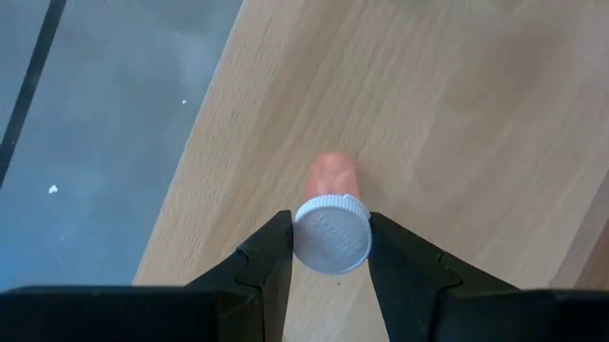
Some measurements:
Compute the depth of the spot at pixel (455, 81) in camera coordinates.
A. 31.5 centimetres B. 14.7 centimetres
B. 14.7 centimetres
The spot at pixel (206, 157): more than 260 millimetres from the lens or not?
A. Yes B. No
B. No
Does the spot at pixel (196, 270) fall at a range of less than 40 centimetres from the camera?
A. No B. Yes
B. Yes
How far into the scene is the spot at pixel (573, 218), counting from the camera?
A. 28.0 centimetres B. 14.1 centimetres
B. 14.1 centimetres
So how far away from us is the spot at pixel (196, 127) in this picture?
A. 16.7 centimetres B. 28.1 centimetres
A. 16.7 centimetres
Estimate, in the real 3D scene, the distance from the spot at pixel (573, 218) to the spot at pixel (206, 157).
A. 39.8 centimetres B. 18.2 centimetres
B. 18.2 centimetres
